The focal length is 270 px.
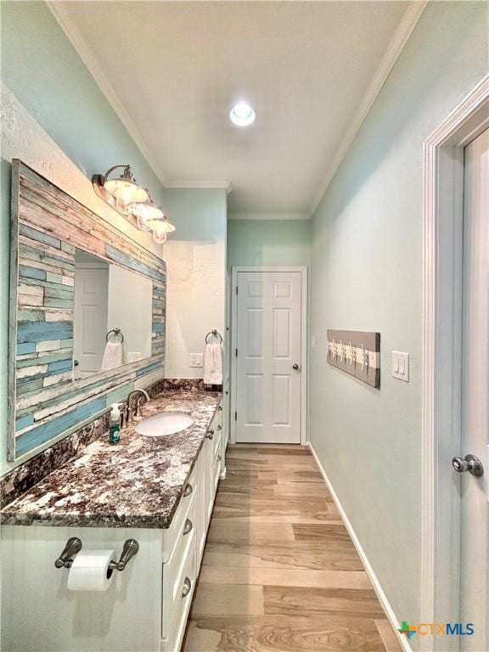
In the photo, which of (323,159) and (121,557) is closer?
(121,557)

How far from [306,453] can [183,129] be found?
3037 mm

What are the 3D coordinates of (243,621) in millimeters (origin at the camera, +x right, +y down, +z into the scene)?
(-6, 1353, 1229)

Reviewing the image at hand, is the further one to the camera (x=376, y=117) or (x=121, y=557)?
(x=376, y=117)

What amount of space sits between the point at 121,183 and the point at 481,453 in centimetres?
187

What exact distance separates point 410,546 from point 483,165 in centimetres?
141

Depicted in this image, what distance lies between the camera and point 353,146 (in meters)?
1.71

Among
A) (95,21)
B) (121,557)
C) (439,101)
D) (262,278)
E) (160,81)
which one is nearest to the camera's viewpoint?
(121,557)

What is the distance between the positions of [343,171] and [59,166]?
1.73m

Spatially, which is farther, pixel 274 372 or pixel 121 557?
pixel 274 372

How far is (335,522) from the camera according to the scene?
1.85m

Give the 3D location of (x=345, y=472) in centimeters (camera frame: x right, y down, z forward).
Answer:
(69, 99, 182)

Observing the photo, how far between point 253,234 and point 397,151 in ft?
6.45

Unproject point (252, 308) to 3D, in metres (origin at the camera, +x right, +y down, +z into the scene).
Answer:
(0.09, -0.20, 3.07)

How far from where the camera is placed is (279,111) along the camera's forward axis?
1.54 metres

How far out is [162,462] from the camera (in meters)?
1.08

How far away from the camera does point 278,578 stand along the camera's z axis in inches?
56.8

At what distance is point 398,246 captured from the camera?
3.86ft

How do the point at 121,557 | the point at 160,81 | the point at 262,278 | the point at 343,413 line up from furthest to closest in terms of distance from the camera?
the point at 262,278
the point at 343,413
the point at 160,81
the point at 121,557

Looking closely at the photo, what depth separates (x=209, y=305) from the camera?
7.53 ft

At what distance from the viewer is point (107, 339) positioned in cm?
142

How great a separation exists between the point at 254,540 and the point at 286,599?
39 centimetres

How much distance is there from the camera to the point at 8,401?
829mm
